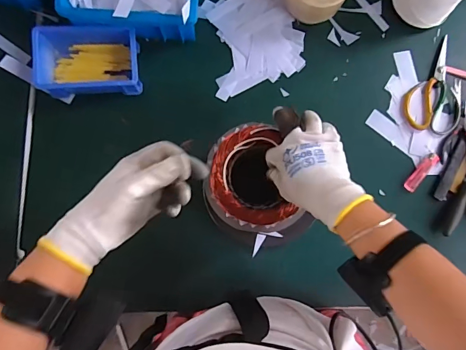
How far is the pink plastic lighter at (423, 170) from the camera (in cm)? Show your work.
Edges: (436, 154), (405, 190)
Actual span ≈ 8.3 cm
Span in the image = √((436 - 405)² + (190 - 154)²) = 48 px
Focal length ≈ 380 px
Depth = focal length · actual span / span in the image = 380 · 8.3 / 48 = 65.7 cm
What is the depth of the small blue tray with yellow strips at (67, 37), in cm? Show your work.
Edges: (31, 61), (137, 59)
Actual span ≈ 16.7 cm
Span in the image = √((137 - 31)² + (61 - 59)²) = 106 px
Depth = focal length · actual span / span in the image = 380 · 16.7 / 106 = 59.9 cm
